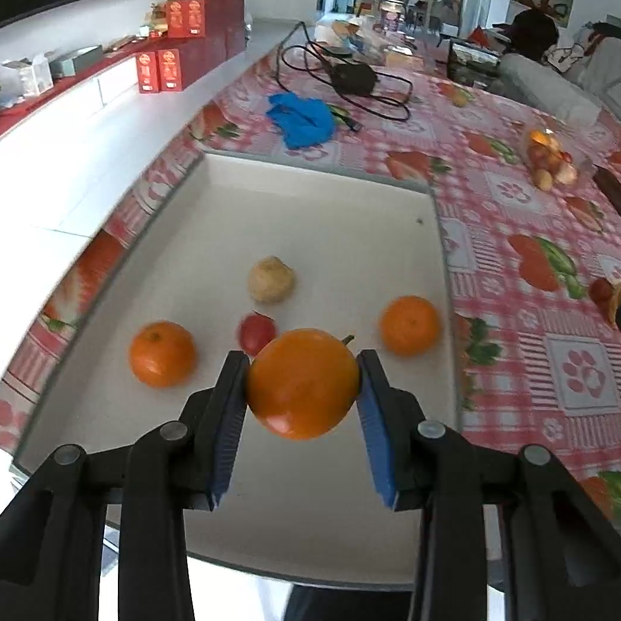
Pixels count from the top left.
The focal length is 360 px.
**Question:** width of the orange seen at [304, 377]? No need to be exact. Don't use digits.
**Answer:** three centimetres

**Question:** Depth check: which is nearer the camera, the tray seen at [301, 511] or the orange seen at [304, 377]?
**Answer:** the orange

